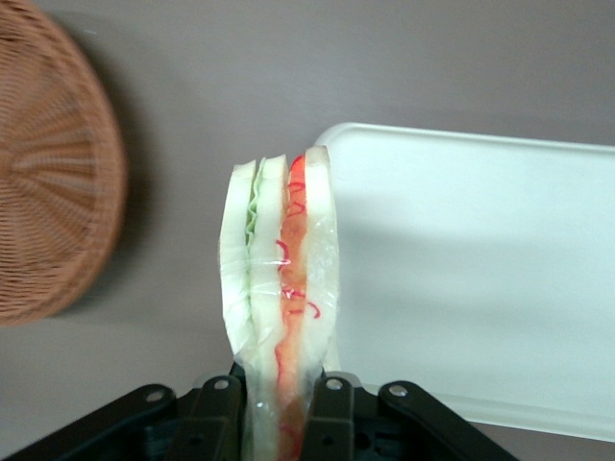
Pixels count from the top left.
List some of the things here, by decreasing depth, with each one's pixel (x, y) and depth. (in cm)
brown wicker basket: [63, 177], 34.4 cm
white plastic tray: [478, 272], 33.7 cm

